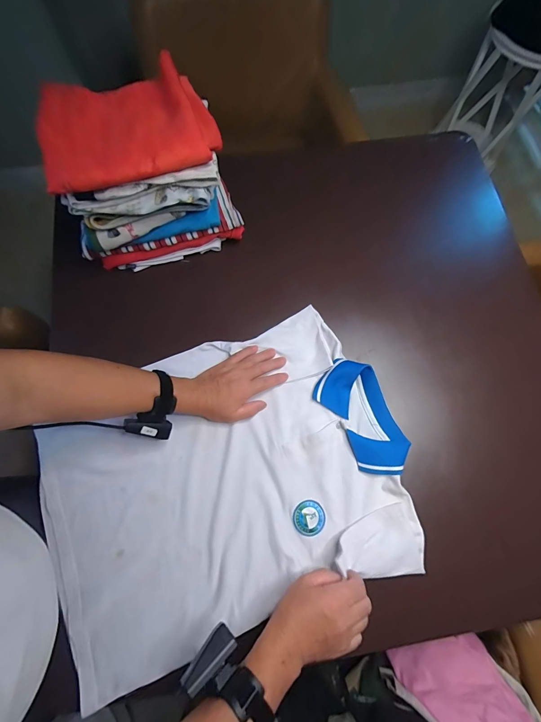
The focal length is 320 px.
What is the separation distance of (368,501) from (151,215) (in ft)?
1.976

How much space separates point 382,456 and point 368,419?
2.60 inches

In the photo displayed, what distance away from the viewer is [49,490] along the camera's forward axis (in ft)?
1.750

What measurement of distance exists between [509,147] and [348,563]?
2.306 metres

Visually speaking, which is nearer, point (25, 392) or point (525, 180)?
point (25, 392)

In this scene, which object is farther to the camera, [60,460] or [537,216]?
[537,216]

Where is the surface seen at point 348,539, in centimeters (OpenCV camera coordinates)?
(12.2, 28.1, 50.5)

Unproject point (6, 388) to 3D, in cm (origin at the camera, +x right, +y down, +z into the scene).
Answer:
(-28.3, 2.9, 34.4)

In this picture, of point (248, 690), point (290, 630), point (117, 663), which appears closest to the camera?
point (248, 690)

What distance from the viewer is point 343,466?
544 mm

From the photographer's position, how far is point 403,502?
1.736 ft

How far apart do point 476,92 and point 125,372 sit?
2159 millimetres

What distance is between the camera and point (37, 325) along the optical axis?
825 mm

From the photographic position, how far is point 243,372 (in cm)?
55.5

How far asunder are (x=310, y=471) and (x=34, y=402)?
0.404 meters

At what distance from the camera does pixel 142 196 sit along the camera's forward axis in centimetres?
51.2

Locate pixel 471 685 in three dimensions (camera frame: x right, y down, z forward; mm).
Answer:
(360, 582, 576)

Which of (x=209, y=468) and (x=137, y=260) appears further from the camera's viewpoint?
(x=137, y=260)

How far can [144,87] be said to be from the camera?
506mm

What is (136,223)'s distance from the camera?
55.4 centimetres

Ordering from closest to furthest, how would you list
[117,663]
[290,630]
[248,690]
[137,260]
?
[248,690]
[290,630]
[117,663]
[137,260]

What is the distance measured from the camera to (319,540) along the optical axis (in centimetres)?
51.4

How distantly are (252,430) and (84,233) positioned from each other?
19.06 inches
